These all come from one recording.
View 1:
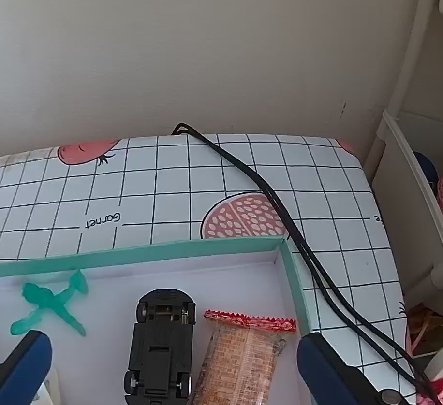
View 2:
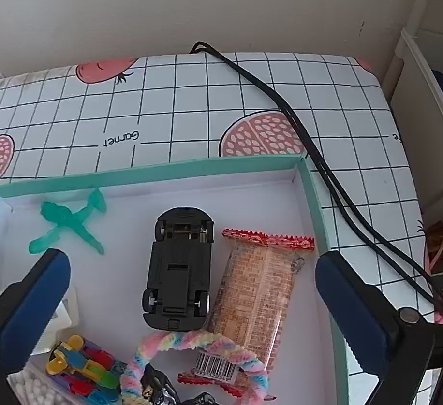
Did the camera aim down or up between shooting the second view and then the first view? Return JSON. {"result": "up"}
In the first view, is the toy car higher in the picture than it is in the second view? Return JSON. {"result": "no"}
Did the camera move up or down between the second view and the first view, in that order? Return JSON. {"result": "up"}
